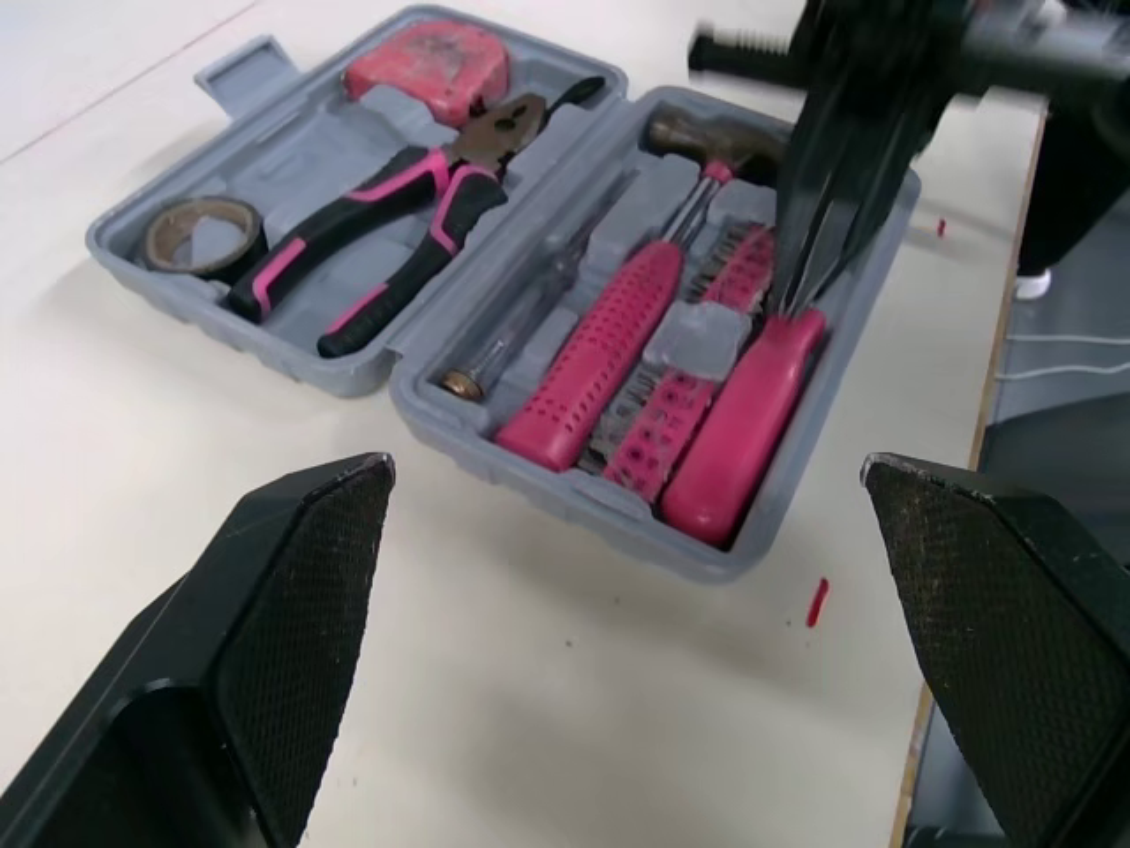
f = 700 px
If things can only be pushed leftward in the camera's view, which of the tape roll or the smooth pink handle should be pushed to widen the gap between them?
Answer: The tape roll
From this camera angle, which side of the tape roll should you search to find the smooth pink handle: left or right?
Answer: Right
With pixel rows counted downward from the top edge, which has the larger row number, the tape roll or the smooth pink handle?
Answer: The smooth pink handle
